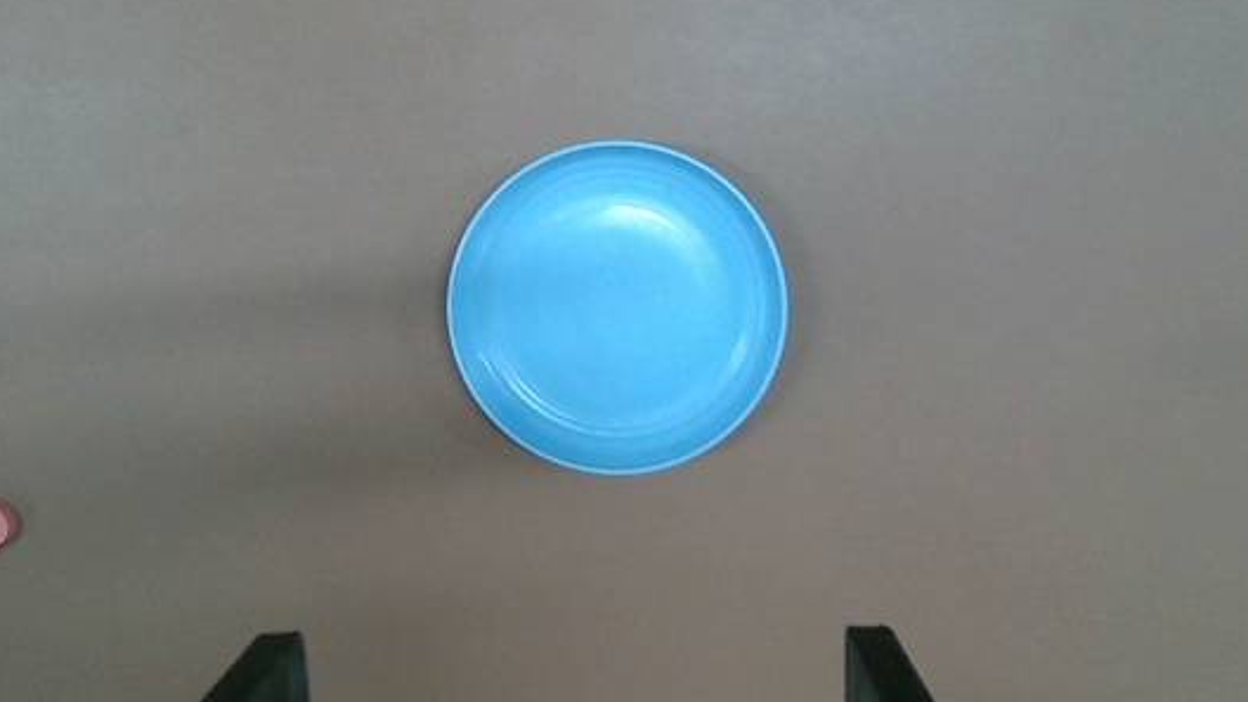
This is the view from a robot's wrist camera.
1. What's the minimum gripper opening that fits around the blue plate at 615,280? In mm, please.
197 mm.
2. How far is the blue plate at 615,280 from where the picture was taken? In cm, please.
54.7 cm.
